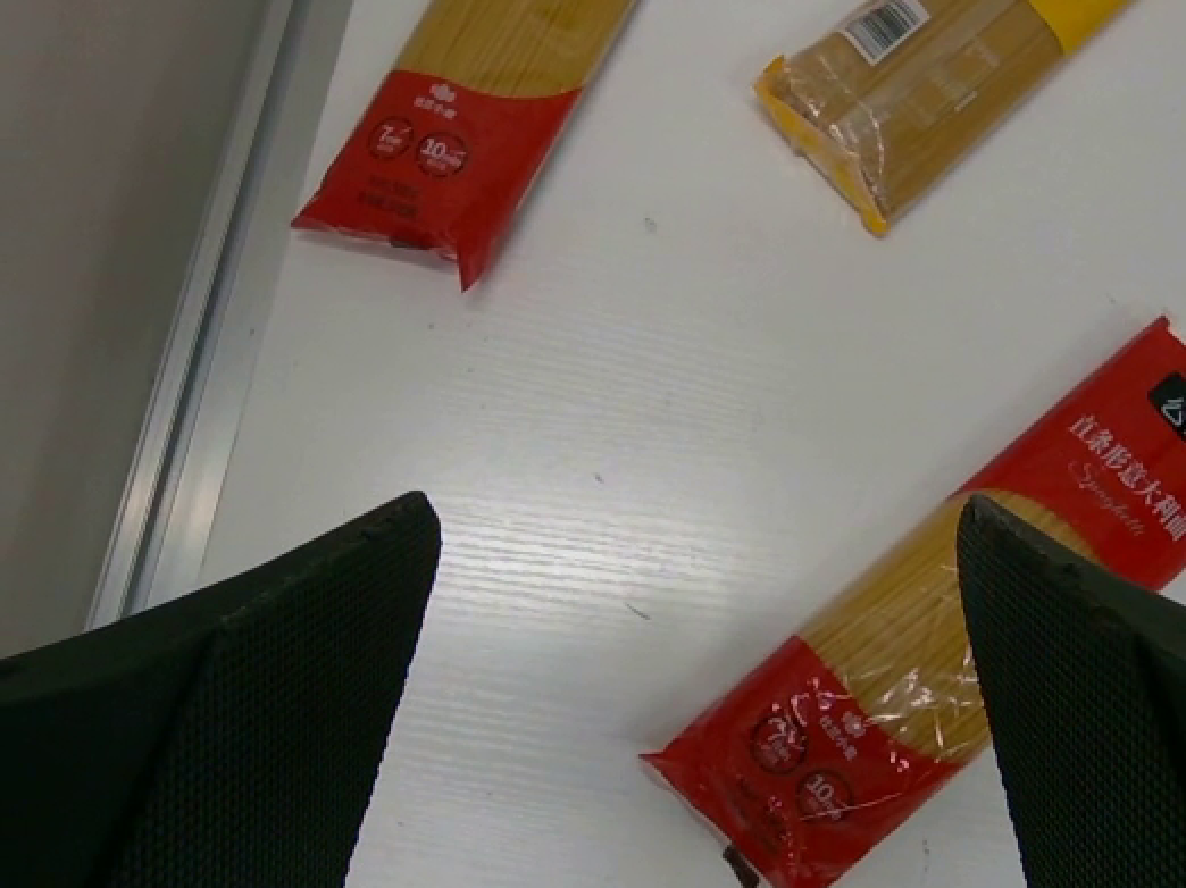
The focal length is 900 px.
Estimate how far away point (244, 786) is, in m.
0.093
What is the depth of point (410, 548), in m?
0.139
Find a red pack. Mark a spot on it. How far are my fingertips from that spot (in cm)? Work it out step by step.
Where the fingertips would meet: at (690, 508), depth ≈ 14.9 cm
Red pack: at (441, 160), depth ≈ 36.2 cm
Ahead = object depth - fingertip depth = 36.2 - 14.9 = 21.3 cm
Right of the fingertips ≈ -11.0 cm
Down from the fingertips ≈ -11.8 cm
Distance = √(ahead² + right² + down²) = √(21.3² + (-11.0)² + (-11.8)²) = 26.7 cm
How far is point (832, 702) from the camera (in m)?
0.332
